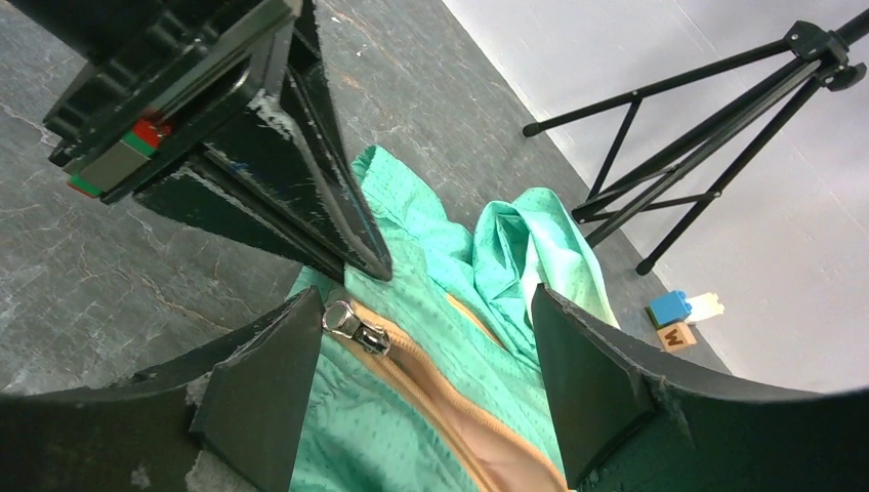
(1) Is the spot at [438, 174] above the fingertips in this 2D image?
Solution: yes
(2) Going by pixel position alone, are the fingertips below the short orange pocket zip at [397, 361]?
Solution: no
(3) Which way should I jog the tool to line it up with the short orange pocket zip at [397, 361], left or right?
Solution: left
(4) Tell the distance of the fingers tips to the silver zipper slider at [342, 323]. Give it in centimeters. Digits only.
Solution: 2.9
